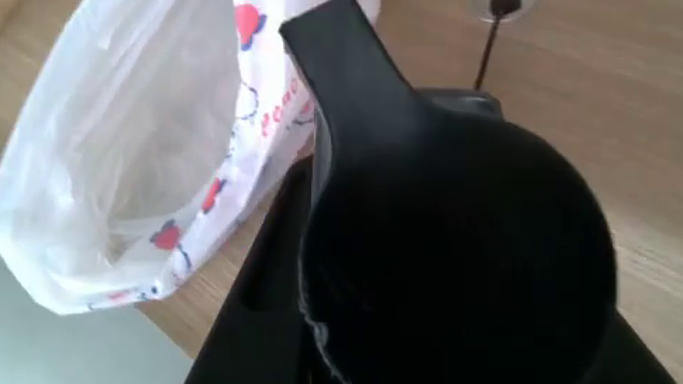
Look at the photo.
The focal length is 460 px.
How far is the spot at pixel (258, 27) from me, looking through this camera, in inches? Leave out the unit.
12.2

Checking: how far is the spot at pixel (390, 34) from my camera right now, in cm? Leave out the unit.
40.9

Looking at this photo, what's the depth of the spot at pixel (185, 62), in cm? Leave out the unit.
43.4

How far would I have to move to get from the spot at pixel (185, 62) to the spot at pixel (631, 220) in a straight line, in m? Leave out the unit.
0.388

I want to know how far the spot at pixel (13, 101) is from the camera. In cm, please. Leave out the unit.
57.0

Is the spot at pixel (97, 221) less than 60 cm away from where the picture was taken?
yes

